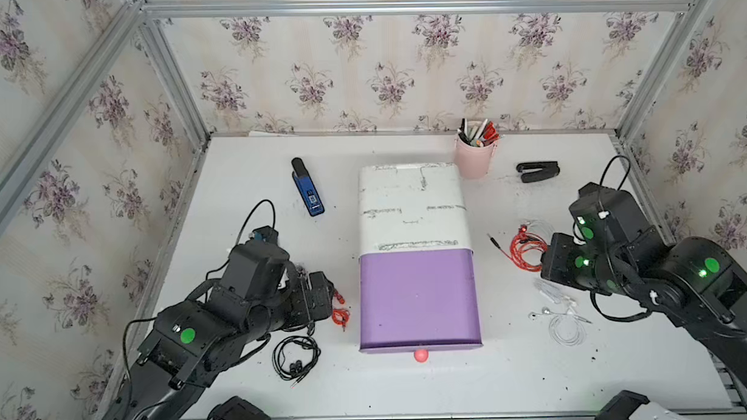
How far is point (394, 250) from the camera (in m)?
0.74
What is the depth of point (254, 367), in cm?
83.8
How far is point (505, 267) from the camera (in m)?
0.71
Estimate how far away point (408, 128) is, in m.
1.26
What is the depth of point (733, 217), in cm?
90.1
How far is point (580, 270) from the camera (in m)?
0.57
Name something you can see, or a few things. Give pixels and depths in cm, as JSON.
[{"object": "pink pen holder cup", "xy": [476, 143], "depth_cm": 104.3}, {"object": "black stapler", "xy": [545, 169], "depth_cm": 113.0}, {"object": "white drawer cabinet", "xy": [399, 206], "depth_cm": 79.7}]
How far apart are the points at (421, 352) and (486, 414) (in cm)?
20.9
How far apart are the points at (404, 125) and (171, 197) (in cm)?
63.5
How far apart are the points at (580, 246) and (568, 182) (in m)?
0.58
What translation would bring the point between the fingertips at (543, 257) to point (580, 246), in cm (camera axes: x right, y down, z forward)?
1.4, -3.4, -10.8
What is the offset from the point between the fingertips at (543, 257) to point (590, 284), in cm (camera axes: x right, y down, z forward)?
1.4, 0.8, -14.0
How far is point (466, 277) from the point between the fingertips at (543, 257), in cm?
14.4
